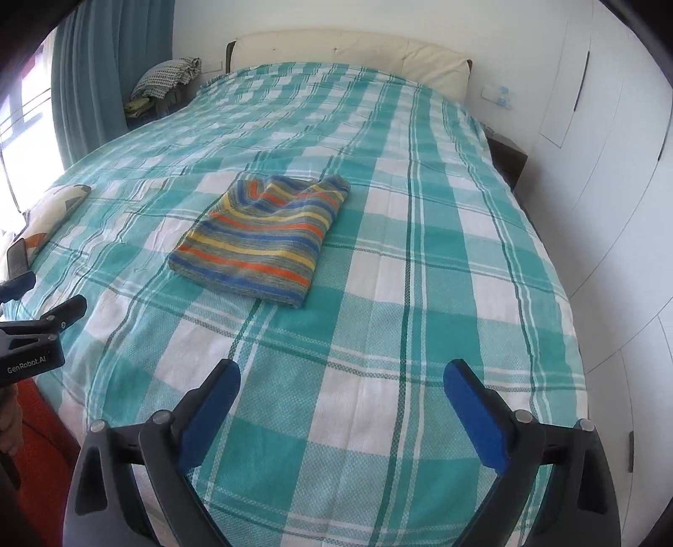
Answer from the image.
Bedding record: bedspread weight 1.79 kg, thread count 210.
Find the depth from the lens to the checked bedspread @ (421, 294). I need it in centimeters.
32.2
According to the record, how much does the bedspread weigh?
1.79 kg
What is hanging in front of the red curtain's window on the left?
The curtain is blue-grey, not red, and nothing is clearly hanging in front of the window.
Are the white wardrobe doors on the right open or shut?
They are shut.
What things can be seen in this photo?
A bed with a checked cover and a cream headboard, a folded striped cloth, cushions, a curtain, a dark bedside table, white wardrobes and black and blue grippers.
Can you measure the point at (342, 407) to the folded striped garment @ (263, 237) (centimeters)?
23.4
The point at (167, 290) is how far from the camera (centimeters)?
28.9
